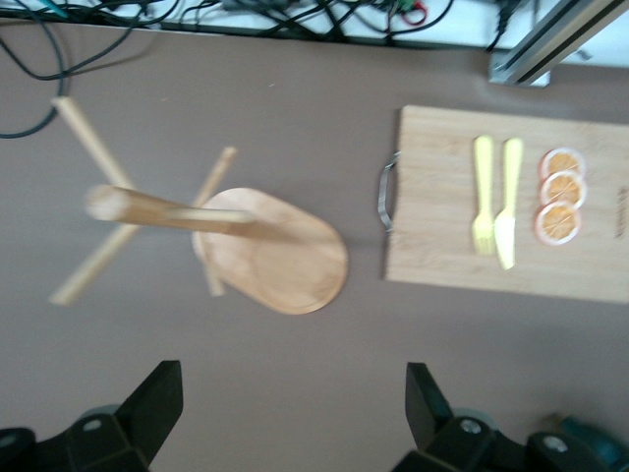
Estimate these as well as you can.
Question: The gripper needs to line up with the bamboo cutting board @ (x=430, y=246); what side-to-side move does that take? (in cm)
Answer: Right 16.2 cm

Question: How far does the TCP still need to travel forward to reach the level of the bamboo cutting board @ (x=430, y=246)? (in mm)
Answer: 352 mm

